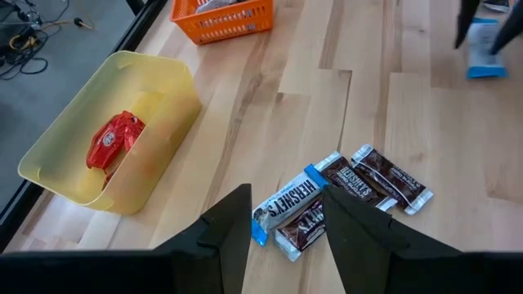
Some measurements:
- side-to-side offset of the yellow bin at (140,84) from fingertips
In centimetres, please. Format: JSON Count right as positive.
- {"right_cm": -18.7}
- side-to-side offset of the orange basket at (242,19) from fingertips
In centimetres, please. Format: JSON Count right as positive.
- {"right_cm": -4.2}
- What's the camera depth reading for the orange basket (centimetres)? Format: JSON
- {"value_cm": 37.7}
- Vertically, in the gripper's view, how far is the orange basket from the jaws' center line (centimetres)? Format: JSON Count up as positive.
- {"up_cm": 10.2}
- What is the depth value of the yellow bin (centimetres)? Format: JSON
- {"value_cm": 37.7}
